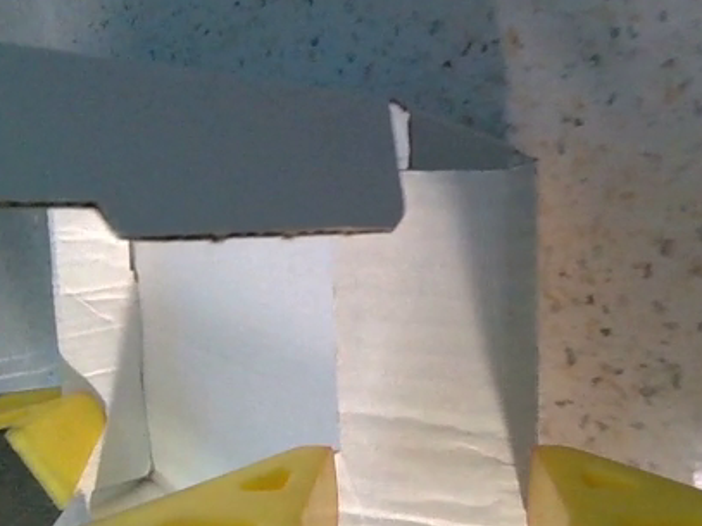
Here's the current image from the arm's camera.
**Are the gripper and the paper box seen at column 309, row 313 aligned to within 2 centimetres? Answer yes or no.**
No

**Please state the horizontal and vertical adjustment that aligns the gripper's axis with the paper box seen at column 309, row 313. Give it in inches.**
Aligning the claw with the paper box seen at column 309, row 313 in the gripper's own frame takes 1.2 inches to the left and 1.0 inches down.

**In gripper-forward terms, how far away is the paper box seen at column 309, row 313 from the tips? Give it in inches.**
Along the tool axis, the paper box seen at column 309, row 313 sits beyond the tool tip by 3.2 inches.

